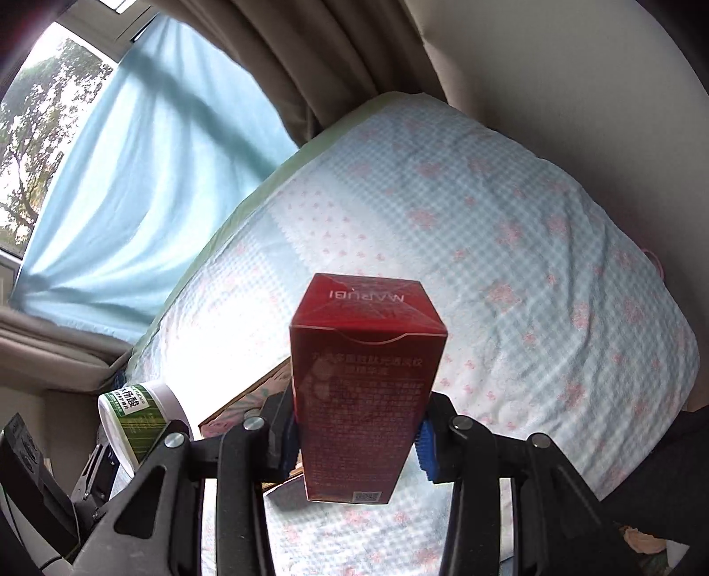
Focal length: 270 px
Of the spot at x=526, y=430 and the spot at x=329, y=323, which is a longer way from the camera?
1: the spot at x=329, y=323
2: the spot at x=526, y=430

2

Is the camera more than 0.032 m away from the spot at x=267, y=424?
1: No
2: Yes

2

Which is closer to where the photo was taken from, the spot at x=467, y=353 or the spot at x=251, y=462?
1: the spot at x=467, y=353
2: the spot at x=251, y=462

2

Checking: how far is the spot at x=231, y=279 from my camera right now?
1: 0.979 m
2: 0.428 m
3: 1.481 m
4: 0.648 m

4

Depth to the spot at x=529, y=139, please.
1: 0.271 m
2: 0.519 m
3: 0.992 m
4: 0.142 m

2

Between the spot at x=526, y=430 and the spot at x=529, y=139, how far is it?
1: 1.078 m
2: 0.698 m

2

